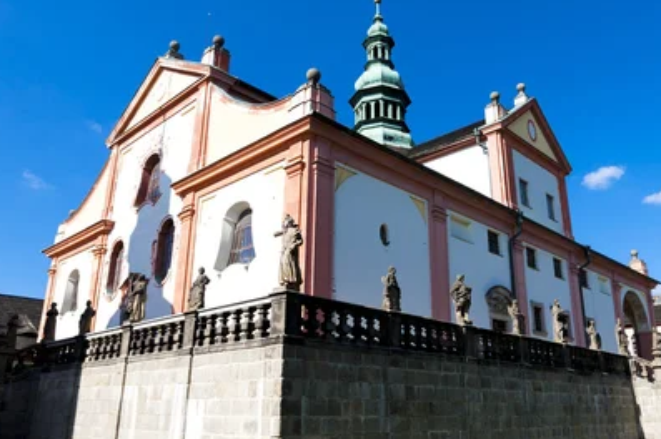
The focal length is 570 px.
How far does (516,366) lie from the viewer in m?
14.6

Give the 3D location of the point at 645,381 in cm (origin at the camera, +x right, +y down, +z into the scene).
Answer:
(1113, 573, 1976)

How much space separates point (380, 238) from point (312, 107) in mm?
4559

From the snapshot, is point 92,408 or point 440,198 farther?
point 440,198

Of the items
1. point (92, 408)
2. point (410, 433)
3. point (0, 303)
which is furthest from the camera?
point (0, 303)

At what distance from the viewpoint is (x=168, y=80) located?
2493cm

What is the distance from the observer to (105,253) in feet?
85.5

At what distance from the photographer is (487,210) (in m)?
23.0

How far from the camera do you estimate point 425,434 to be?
38.0ft

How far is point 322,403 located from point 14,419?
11586mm

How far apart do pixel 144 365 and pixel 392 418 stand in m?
5.77

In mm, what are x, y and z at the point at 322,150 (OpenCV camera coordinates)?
(-227, -2005, 16662)

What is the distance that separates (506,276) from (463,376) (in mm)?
11407

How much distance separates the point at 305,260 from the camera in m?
15.6

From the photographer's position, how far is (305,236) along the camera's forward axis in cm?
1576

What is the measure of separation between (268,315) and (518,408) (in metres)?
7.59

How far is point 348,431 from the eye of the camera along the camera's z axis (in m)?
10.2

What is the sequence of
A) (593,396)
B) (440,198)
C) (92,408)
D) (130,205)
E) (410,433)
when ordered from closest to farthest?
(410,433) → (92,408) → (593,396) → (440,198) → (130,205)

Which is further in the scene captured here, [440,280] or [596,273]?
[596,273]

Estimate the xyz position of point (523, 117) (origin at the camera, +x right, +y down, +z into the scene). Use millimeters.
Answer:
(10040, -5316, 29361)

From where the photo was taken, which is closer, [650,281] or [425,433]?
[425,433]

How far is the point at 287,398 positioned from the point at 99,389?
7.24m

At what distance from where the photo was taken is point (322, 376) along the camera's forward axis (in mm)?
10109
